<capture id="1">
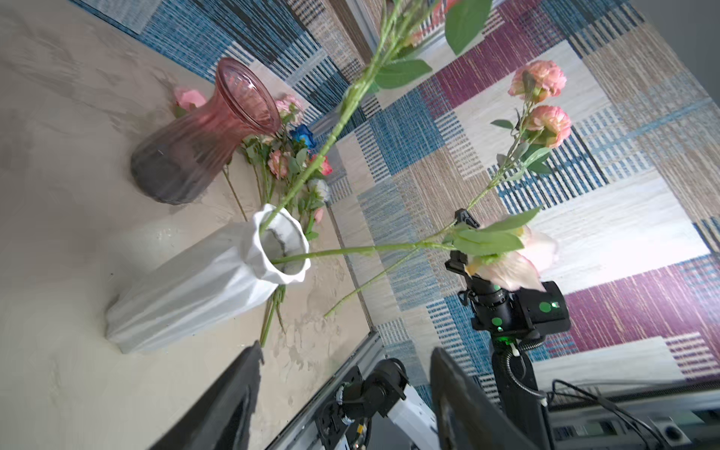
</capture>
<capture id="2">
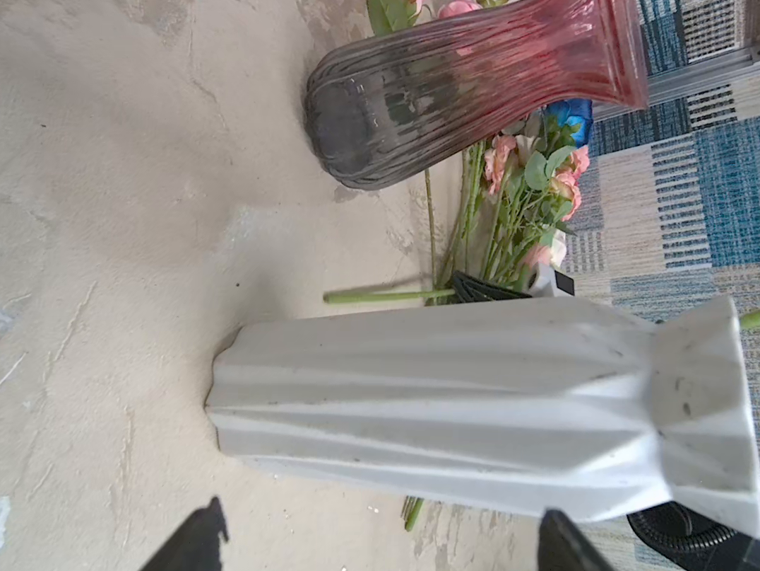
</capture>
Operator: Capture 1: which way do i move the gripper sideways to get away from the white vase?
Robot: right
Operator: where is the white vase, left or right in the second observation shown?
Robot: right
